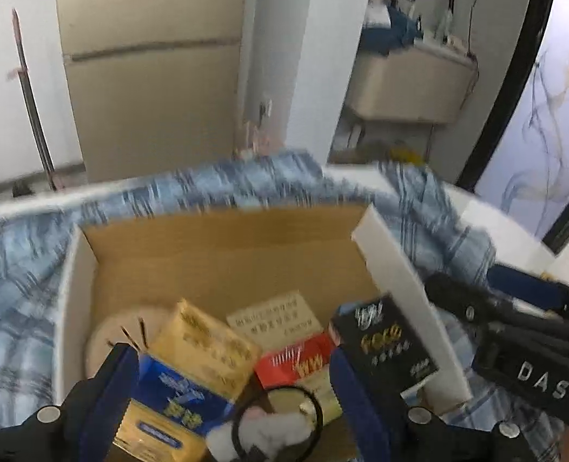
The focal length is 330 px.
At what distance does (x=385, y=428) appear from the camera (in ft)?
0.23

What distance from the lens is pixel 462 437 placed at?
0.214 ft

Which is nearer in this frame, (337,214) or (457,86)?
(337,214)

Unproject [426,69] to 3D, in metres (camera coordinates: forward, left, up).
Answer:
(1.279, -0.659, 0.728)

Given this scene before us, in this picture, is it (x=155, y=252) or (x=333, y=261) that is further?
(x=333, y=261)

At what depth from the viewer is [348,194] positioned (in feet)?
1.07

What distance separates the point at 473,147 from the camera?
1.75 m

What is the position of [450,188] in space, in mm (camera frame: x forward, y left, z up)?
(441, -244, 66)

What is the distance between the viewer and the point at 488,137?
64.53 inches

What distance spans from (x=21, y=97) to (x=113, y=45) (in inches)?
28.17

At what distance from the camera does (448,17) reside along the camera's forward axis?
1.47 meters

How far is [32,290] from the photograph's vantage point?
0.20m

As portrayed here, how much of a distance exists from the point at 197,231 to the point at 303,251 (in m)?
0.09

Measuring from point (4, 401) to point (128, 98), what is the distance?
91.7 centimetres

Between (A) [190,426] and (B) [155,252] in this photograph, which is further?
(B) [155,252]

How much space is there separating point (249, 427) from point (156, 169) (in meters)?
1.07

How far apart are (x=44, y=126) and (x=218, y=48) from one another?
91.9 centimetres

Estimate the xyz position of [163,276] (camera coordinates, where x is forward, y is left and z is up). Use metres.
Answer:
(0.236, 0.090, -0.034)

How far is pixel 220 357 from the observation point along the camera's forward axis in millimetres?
160

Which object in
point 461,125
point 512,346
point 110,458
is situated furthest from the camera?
point 461,125

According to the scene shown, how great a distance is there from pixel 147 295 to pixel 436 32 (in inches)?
80.89

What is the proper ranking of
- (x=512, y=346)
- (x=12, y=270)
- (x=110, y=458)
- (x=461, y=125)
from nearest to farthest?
1. (x=512, y=346)
2. (x=110, y=458)
3. (x=12, y=270)
4. (x=461, y=125)

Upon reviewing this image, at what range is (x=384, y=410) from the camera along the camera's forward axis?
0.244 ft
